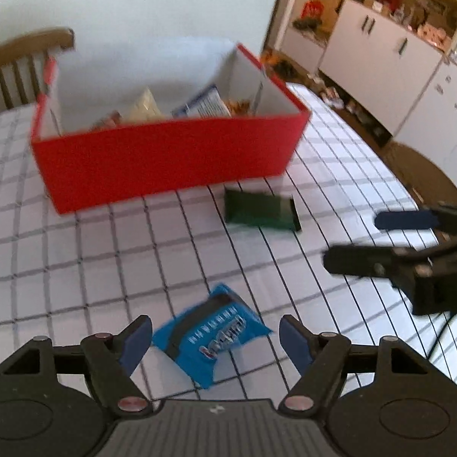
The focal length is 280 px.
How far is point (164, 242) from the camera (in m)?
0.283
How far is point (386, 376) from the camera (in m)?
0.063
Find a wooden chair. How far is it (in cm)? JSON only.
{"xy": [11, 72], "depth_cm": 57.2}
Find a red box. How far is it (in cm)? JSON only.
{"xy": [166, 163], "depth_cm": 26.6}
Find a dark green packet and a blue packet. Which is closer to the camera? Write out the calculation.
Dark green packet: at (259, 210), depth ~ 31.1 cm
Blue packet: at (210, 339), depth ~ 20.3 cm
Compare the depths: 20.3 < 31.1
Answer: blue packet
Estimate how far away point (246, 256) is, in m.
0.290
